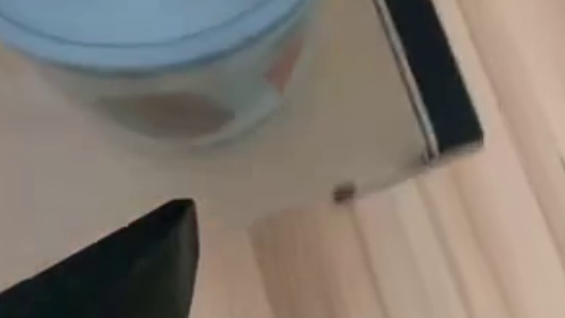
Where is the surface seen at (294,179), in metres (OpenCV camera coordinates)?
(0.004, 0.005, 0.169)

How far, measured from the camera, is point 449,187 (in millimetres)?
319

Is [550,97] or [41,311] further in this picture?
[550,97]

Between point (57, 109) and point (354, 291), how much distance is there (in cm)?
18.5

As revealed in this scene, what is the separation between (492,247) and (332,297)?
0.279ft

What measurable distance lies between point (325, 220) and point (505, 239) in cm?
9.3

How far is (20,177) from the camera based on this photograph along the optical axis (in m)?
0.167

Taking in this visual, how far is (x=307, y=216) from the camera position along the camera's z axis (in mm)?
314

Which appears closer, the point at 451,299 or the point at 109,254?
the point at 109,254

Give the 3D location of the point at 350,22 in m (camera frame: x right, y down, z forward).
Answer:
(0.020, -0.039, 0.176)

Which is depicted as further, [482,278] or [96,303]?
[482,278]

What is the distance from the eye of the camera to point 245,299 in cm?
30.7

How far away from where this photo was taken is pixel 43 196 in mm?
167

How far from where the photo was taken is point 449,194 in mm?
318

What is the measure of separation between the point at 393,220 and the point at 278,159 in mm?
159

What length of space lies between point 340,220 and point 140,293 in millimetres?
234

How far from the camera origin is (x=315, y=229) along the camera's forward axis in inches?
12.34

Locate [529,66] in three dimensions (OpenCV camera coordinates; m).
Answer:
(0.135, -0.050, 0.330)

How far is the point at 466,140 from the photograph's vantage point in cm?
14.0

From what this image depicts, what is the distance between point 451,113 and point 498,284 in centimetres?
20.0

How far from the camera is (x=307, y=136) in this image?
171 millimetres
